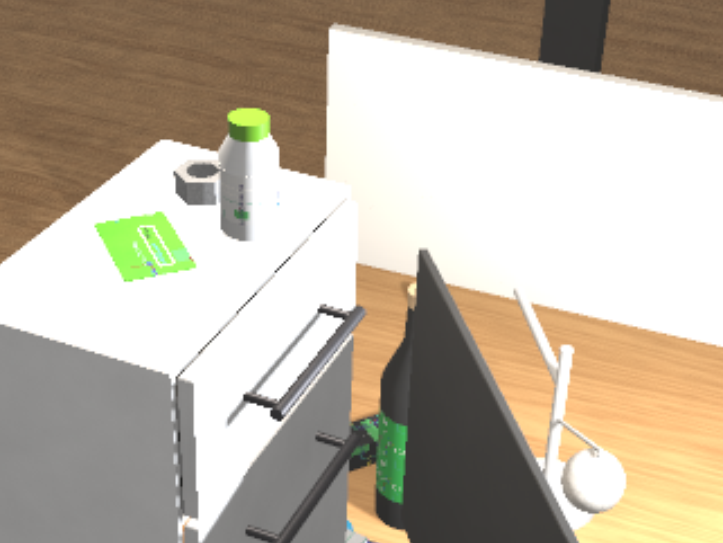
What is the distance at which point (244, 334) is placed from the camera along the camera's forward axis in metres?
0.945

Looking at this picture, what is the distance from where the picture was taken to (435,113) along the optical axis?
181.3 centimetres

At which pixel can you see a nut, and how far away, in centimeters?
(197, 181), 105.5 centimeters

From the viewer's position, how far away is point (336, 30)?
180.3 cm

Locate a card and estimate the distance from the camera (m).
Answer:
[145, 246], 1.009 m

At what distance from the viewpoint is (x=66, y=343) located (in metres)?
0.906

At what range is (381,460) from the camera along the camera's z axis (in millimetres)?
1488

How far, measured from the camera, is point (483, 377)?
1.035 m

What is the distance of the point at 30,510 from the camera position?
1011 millimetres
